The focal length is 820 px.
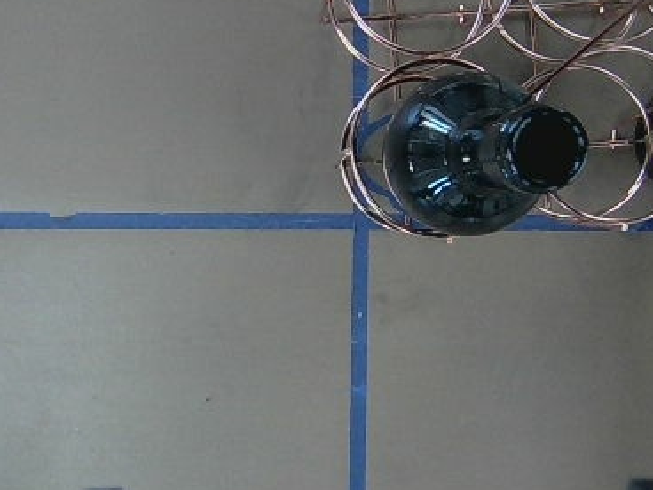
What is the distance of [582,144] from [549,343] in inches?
11.31

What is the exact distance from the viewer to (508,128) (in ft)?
0.84

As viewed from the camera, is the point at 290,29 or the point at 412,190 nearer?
the point at 412,190

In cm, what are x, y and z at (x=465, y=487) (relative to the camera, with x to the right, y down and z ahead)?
(8.6, 15.0, 52.0)

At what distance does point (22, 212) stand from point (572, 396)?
0.36m

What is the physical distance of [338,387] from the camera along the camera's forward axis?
0.51 m

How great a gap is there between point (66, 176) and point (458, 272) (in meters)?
0.25

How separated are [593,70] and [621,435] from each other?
228 millimetres

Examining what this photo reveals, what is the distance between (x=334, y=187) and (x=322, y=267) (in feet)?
0.16

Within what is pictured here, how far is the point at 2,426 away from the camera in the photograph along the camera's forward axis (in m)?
0.50

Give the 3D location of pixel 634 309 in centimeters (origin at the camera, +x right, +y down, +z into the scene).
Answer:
(19.3, 4.0, 51.9)

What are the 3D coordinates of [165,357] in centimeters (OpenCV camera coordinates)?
(-9.8, 6.9, 50.6)

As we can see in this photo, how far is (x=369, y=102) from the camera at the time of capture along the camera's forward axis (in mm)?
502

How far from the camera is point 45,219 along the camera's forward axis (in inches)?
19.55

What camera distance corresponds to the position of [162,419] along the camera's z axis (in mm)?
508

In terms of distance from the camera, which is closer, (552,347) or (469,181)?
(469,181)

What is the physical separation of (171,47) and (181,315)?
16.4 centimetres

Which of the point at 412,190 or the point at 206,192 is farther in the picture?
the point at 206,192

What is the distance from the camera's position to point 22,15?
48.8 cm

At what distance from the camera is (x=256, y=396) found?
0.51 meters

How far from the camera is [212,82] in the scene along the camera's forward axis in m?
0.50
